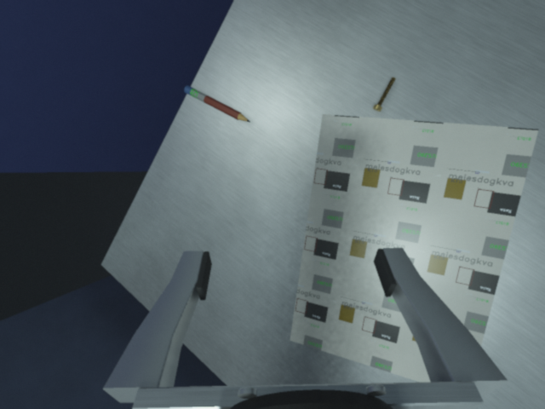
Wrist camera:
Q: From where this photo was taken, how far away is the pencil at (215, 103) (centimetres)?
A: ~36.9 cm
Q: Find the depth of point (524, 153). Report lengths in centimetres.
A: ~27.9 cm
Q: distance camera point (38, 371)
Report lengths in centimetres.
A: ~36.6 cm
